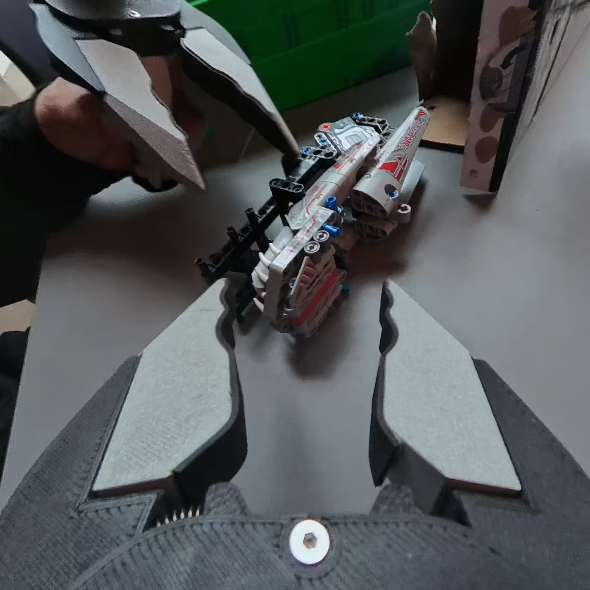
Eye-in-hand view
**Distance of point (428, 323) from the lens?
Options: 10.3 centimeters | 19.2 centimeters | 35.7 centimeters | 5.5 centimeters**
10.3 centimeters

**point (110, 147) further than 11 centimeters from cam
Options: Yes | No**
Yes

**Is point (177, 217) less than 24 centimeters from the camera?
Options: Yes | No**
No

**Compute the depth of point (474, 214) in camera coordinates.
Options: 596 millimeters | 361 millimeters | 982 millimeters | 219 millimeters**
219 millimeters

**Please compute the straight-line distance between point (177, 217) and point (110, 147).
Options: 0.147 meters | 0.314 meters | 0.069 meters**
0.069 meters

